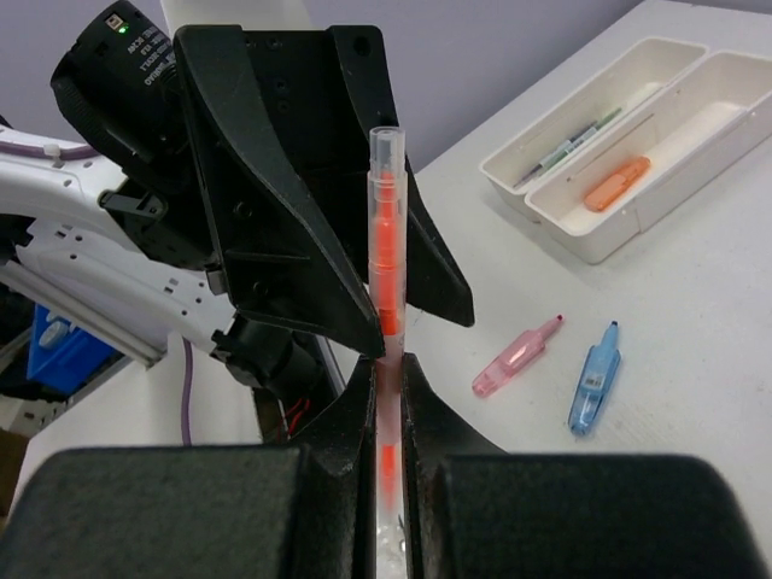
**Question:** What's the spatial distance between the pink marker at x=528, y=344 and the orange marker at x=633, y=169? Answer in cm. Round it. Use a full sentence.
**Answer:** Taking depth into account, the pink marker at x=528, y=344 and the orange marker at x=633, y=169 are 24 centimeters apart.

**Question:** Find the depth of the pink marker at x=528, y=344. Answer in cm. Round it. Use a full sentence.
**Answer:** In this image, the depth of the pink marker at x=528, y=344 is roughly 47 centimeters.

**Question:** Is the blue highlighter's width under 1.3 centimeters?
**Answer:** No.

